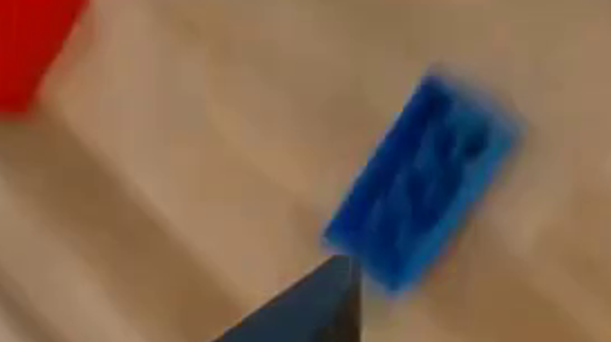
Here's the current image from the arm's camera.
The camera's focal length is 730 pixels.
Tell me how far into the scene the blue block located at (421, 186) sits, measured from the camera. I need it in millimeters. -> I'd estimate 223 millimeters.
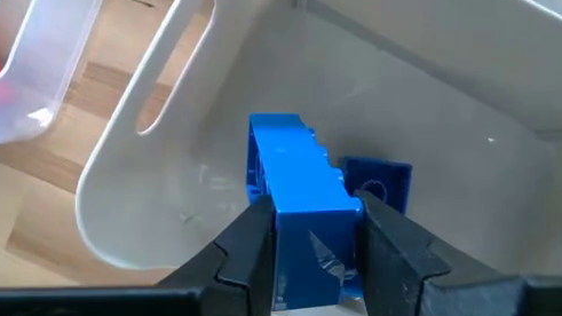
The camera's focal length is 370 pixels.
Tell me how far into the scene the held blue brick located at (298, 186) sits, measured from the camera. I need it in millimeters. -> I'd estimate 98 millimeters.
